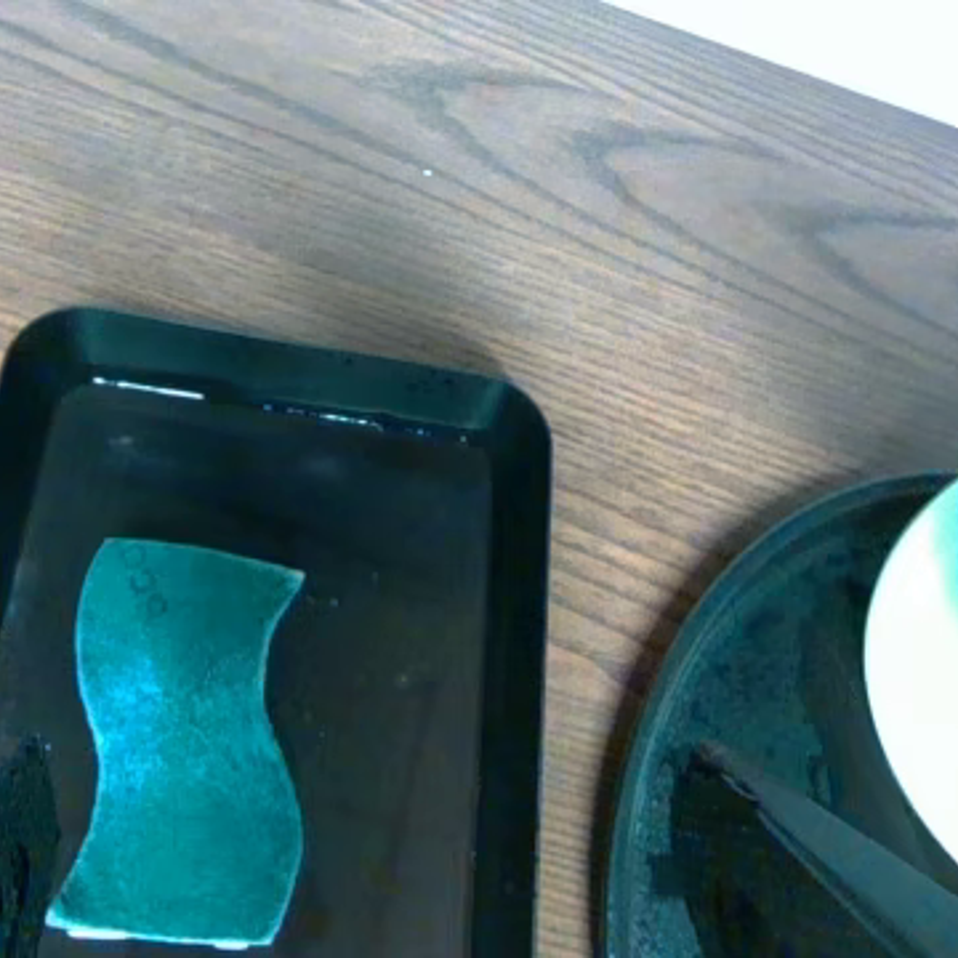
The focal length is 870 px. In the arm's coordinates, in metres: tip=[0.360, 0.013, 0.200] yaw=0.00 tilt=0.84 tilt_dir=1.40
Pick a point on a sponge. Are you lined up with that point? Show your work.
Sponge: pixel (184, 868)
Where the gripper would land if lowered straight down: (249, 801)
Error right in the image ≈ -0.018 m
Error up in the image ≈ -0.019 m
Image right, in the arm's axes = (cos(yaw), sin(yaw)) = (cos(0.00), sin(0.00)) = (1.000, 0.000)
Image up, in the arm's axes = (-sin(yaw), cos(yaw)) = (0.000, 1.000)
Move = error right × image right + error up × image up = -0.018 × (1.000, 0.000) + (-0.019) × (0.000, 1.000) = (-0.018, -0.019) m
Goal = tip + move = (0.360, 0.013) + (-0.018, -0.019) = (0.342, -0.006) m
Length of the move = √((-0.018)² + (-0.019)²) = 0.026 m
Lined up (within 0.02 m)? 0.026 ≥ 0.02, so no
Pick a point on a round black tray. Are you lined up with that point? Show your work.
Round black tray: pixel (759, 682)
Where the gripper would land if lowered straight down: (249, 801)
Error right in the image ≈ 0.192 m
Error up in the image ≈ 0.044 m
Image right, in the arm's axes = (cos(yaw), sin(yaw)) = (cos(0.00), sin(0.00)) = (1.000, 0.000)
Image up, in the arm's axes = (-sin(yaw), cos(yaw)) = (0.000, 1.000)
Move = error right × image right + error up × image up = 0.192 × (1.000, 0.000) + 0.044 × (0.000, 1.000) = (0.192, 0.044) m
Goal = tip + move = (0.360, 0.013) + (0.192, 0.044) = (0.552, 0.057) m
Length of the move = √(0.192² + 0.044²) = 0.197 m
Lined up (within 0.02 m)? 0.197 ≥ 0.02, so no
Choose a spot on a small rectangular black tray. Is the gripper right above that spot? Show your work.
Small rectangular black tray: pixel (333, 464)
Where the gripper would land if lowered straight down: (249, 801)
Error right in the image ≈ 0.027 m
Error up in the image ≈ 0.121 m
Image right, in the arm's axes = (cos(yaw), sin(yaw)) = (cos(0.00), sin(0.00)) = (1.000, 0.000)
Image up, in the arm's axes = (-sin(yaw), cos(yaw)) = (0.000, 1.000)
Move = error right × image right + error up × image up = 0.027 × (1.000, 0.000) + 0.121 × (0.000, 1.000) = (0.027, 0.121) m
Goal = tip + move = (0.360, 0.013) + (0.027, 0.121) = (0.387, 0.134) m
Length of the move = √(0.027² + 0.121²) = 0.124 m
Lined up (within 0.02 m)? 0.124 ≥ 0.02, so no
